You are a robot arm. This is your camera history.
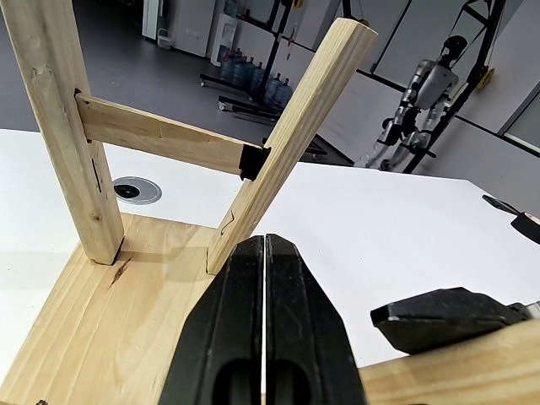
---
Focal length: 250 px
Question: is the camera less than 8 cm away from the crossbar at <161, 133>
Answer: Nope.

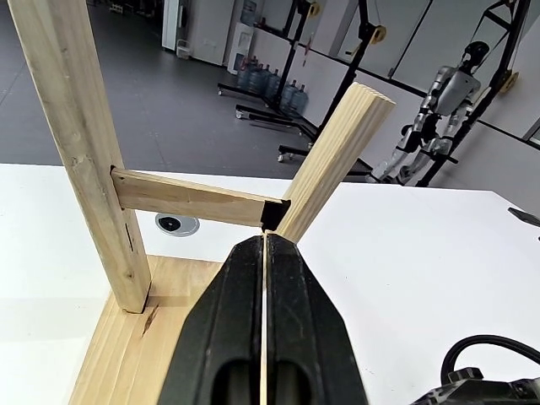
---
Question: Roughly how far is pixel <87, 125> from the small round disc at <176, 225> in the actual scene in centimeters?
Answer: 25 cm.

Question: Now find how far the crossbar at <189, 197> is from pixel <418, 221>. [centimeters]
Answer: 59 cm.

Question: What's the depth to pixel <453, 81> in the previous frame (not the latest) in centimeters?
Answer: 172 cm.

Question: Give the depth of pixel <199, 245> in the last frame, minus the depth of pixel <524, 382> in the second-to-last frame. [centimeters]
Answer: 27 cm.

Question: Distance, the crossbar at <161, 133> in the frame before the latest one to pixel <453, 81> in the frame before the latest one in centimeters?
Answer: 222 cm.

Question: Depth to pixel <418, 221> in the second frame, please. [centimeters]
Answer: 61 cm.

